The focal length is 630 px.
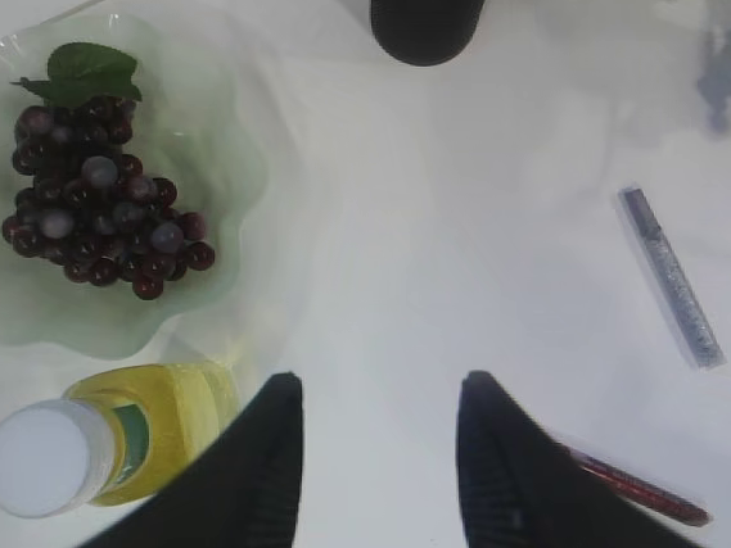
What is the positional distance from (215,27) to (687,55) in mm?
351

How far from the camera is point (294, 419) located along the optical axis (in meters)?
0.107

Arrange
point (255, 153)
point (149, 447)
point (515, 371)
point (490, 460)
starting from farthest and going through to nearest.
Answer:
point (515, 371) > point (255, 153) > point (149, 447) > point (490, 460)

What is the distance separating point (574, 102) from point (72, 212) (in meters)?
0.347

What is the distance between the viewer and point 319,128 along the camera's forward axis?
0.457 m

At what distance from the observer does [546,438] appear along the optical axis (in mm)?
92

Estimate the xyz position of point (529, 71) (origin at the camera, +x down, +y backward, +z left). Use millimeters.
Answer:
(-150, -463, -121)

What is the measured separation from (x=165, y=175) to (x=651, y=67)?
0.363 metres

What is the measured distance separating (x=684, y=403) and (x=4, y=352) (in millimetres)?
458

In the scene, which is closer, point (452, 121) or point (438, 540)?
point (438, 540)

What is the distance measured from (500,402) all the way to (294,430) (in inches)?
1.36

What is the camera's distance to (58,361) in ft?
1.420

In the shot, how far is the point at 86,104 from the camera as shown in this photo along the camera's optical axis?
1.319 feet

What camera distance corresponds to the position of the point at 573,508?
7.6 cm

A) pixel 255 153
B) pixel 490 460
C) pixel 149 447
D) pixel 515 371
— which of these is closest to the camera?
pixel 490 460

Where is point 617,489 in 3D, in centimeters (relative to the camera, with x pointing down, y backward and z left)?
(13.8, -41.4, -16.2)

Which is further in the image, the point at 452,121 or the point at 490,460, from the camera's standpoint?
the point at 452,121

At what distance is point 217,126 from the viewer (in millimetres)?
427

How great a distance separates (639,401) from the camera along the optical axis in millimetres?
429

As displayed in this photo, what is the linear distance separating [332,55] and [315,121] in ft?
0.172

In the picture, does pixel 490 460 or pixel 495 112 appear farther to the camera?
pixel 495 112

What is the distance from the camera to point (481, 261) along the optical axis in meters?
0.443

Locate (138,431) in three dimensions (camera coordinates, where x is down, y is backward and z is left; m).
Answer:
(0.066, -0.270, 0.095)
